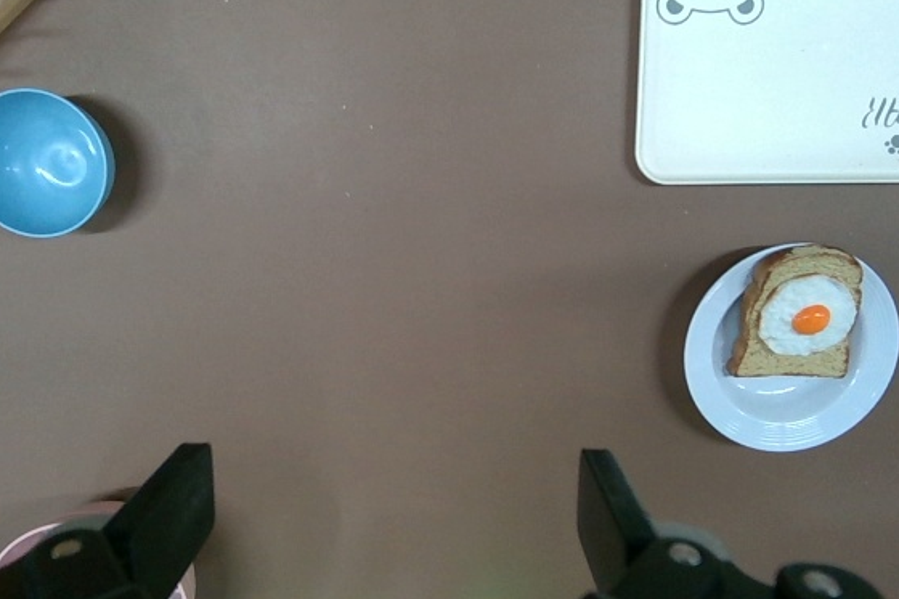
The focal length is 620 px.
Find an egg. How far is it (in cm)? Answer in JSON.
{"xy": [808, 313], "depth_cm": 59.9}
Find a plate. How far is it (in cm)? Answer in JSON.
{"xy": [764, 413], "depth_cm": 64.8}
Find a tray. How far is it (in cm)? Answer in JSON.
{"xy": [793, 32], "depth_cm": 60.4}
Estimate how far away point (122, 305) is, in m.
0.640
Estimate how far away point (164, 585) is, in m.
0.122
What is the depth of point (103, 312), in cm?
64.0
